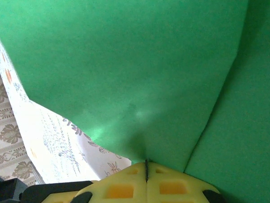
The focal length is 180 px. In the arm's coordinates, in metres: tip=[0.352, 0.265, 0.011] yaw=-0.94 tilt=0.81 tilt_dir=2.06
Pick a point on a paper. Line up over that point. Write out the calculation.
Paper: at (135, 63)
Going straight down, the gripper lands at: (150, 168)
Gap right in the image ≈ 0.007 m, ignoring height (the point only appears left of the landing spot because of the viewpoint)
Gap up in the image ≈ 0.058 m
Image right, in the arm's axes = (cos(yaw), sin(yaw)) = (cos(-0.94), sin(-0.94)) = (0.590, -0.808)
Image up, in the arm's axes = (-sin(yaw), cos(yaw)) = (0.808, 0.590)
Move = gap right × image right + gap up × image up = 0.007 × (0.590, -0.808) + 0.058 × (0.808, 0.590) = (0.051, 0.029) m
Target = tip + move = (0.352, 0.265) + (0.051, 0.029) = (0.403, 0.294) m
Distance to move = √(0.051² + 0.029²) = 0.059 m
Lined up before the move (within 0.02 m)? 0.059 ≥ 0.02, so no
